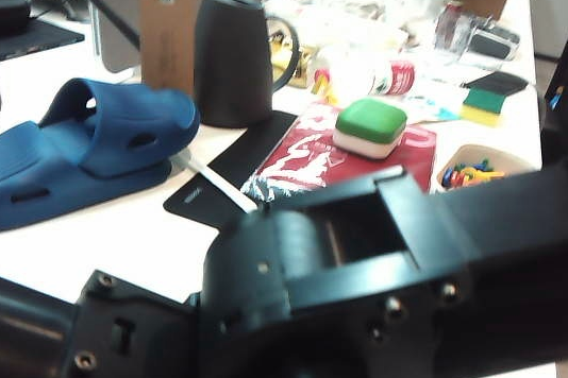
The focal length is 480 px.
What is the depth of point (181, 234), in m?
0.527
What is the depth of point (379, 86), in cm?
82.4
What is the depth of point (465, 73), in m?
0.979
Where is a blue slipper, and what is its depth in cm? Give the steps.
Position in the image: (105, 140)
Opposite edges: (52, 105), (83, 206)
Size in pixels = √((83 - 52)² + (206 - 105)²) = 106 px
Real size ≈ 12.5 cm
Distance = focal length · real size / size in pixels = 480 · 12.5 / 106 = 56.6 cm
